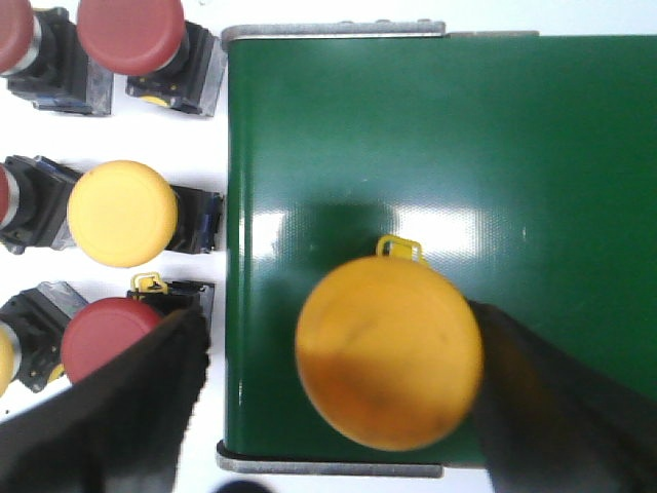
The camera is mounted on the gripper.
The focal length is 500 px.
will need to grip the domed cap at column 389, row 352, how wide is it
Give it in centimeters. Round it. roughly 4 centimeters
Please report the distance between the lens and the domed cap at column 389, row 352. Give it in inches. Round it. roughly 4 inches
